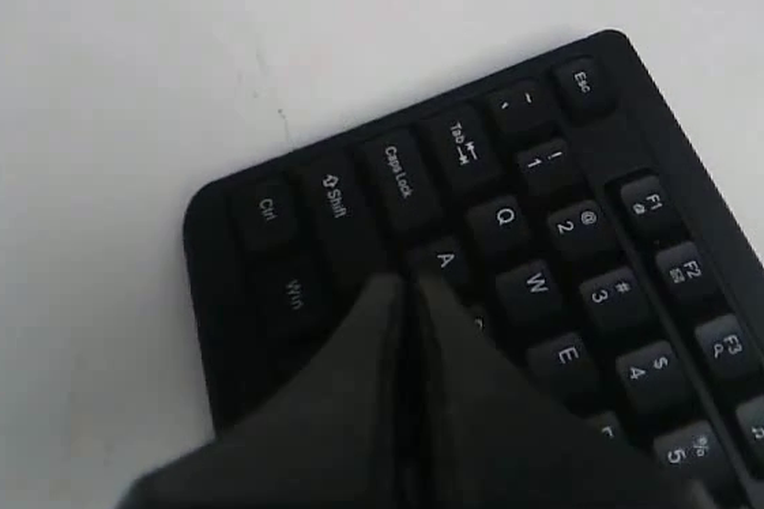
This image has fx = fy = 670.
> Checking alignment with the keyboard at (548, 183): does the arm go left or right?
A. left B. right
B
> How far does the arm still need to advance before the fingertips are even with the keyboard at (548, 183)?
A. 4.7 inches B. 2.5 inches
B
